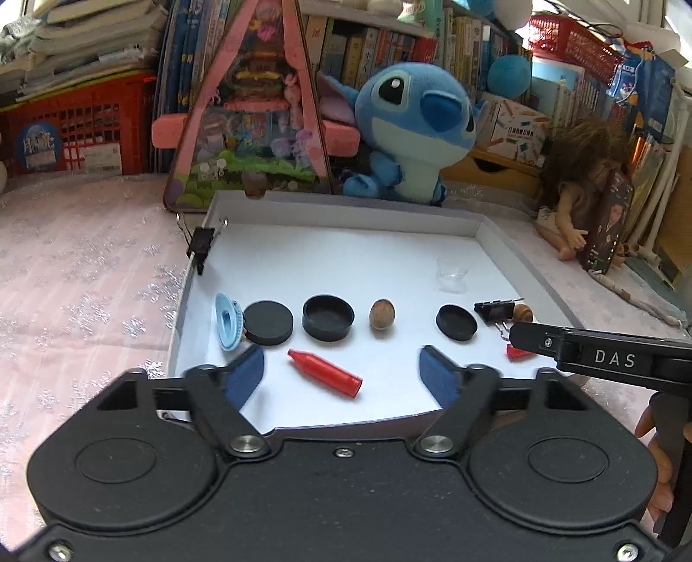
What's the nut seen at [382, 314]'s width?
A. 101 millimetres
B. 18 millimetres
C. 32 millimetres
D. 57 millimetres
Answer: B
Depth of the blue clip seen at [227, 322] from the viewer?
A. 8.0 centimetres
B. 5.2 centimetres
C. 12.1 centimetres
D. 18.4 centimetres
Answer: D
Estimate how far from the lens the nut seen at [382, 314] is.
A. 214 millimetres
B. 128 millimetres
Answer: A
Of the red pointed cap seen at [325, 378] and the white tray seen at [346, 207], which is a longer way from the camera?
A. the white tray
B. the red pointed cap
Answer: A
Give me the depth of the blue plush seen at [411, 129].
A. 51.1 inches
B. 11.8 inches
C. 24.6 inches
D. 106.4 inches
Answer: B
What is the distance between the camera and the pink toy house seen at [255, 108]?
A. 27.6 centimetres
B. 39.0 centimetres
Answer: A
